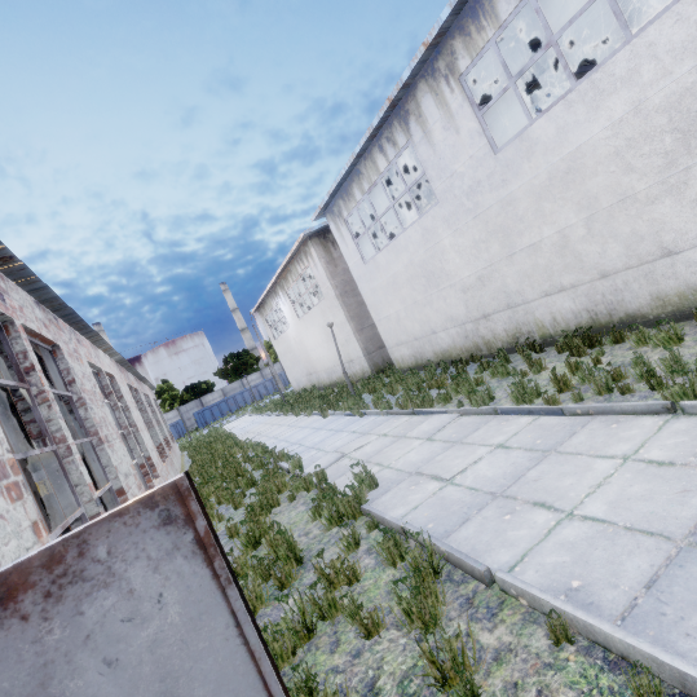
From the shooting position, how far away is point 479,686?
2801 millimetres

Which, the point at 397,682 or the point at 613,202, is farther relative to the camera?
the point at 613,202

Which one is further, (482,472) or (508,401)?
(508,401)

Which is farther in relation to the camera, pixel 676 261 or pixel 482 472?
pixel 676 261

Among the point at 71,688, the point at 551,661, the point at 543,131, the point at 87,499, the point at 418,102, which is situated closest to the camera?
the point at 71,688

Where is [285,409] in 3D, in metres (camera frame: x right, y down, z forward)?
(-3.42, 3.26, 23.08)

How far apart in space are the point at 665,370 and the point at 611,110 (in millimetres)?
4806

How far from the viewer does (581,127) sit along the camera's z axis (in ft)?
25.3

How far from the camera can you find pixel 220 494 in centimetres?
1061

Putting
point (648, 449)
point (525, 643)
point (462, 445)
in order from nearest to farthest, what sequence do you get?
point (525, 643) → point (648, 449) → point (462, 445)

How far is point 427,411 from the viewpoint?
31.8ft

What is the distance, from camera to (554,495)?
4376 mm

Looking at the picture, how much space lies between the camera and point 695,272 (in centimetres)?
717

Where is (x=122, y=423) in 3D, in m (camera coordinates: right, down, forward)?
(-5.41, 1.77, 10.24)

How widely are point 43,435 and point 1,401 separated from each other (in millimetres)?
7477

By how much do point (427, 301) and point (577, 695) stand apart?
41.2 ft

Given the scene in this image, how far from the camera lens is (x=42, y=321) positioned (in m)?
6.31

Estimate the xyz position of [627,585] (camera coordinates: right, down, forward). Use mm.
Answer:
(1974, 1656, 2962)

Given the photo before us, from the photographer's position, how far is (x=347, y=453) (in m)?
9.61

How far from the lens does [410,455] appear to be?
7636 millimetres

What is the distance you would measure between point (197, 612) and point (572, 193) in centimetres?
981

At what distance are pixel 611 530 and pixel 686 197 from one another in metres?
6.38

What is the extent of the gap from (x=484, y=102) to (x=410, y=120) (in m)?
6.37
